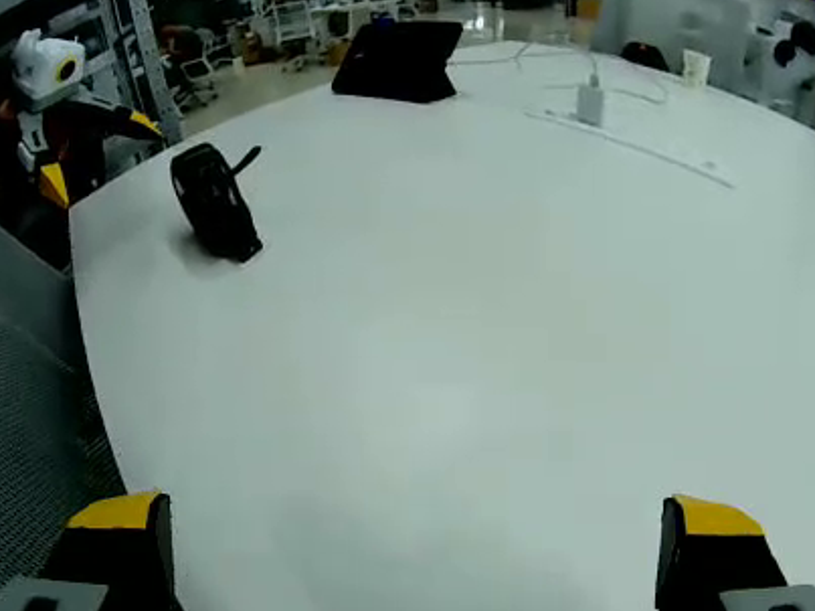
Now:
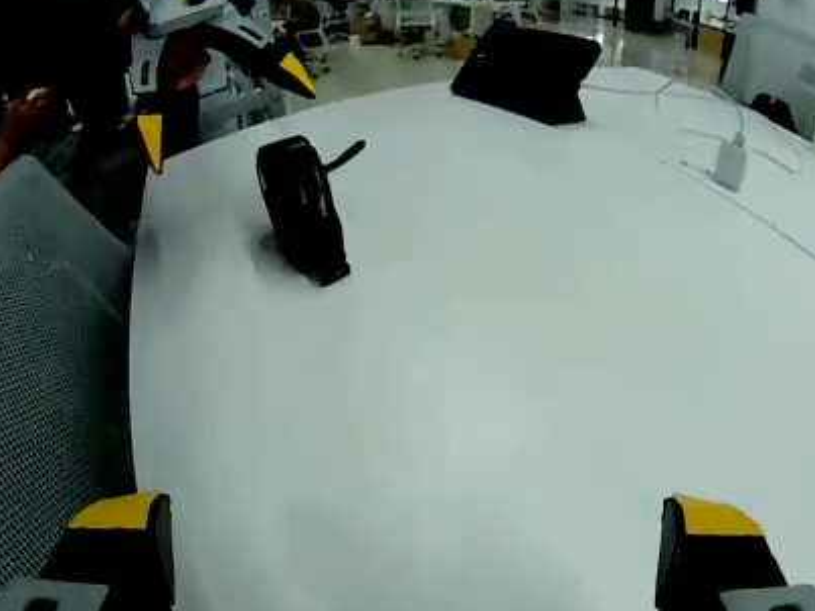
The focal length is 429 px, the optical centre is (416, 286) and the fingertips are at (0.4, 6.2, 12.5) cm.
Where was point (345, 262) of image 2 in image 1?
[256, 239]
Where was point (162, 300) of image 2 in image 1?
[107, 308]
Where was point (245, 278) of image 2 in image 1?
[176, 272]
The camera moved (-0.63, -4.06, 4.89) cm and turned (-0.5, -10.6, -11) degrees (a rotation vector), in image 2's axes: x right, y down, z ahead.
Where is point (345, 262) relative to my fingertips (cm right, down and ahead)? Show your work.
Same point in image 1: (256, 239)
Lens distortion: too large to triangulate
Estimated depth ≈ 30.1 cm
Right of the camera = (x - centre x) × depth / focal length = (345 - 416) × 30.1 / 429 = -5.0 cm
Down from the camera = (y - centre y) × depth / focal length = (262 - 286) × 30.1 / 429 = -1.7 cm
Offset = (right, down, depth) - fingertips = (-5.0, -1.7, 30.1) - (0.4, 6.2, 12.5) = (-5.4, -7.9, 17.6) cm
Is that point where the fingertips would close? no
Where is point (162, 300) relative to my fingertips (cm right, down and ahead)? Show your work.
Same point in image 1: (107, 308)
Lens distortion: too large to triangulate
Estimated depth ≈ 28.9 cm
Right of the camera ≈ -19.5 cm
Down from the camera ≈ 1.1 cm
Offset = (right, down, depth) - fingertips = (-19.5, 1.1, 28.9) - (0.4, 6.2, 12.5) = (-19.9, -5.1, 16.4) cm
Is that point where the fingertips would close? no
